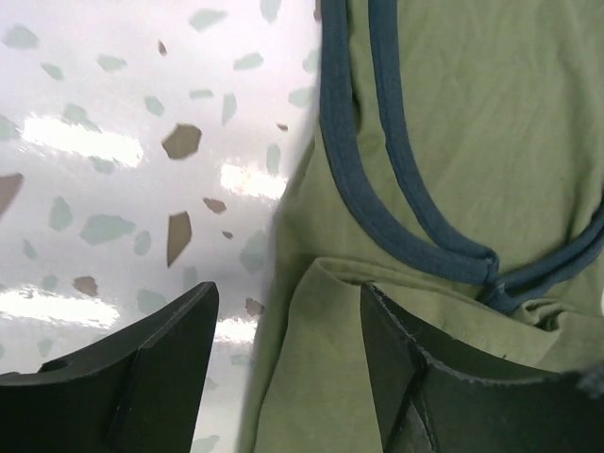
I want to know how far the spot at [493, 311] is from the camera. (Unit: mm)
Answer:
199 millimeters
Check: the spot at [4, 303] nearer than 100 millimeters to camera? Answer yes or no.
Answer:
no
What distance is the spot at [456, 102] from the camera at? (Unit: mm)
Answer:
212 millimeters
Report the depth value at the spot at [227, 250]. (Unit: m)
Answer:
0.184 meters
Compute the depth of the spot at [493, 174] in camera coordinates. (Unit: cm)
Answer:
22.4 centimeters
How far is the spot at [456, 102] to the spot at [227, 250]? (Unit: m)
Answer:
0.154 meters
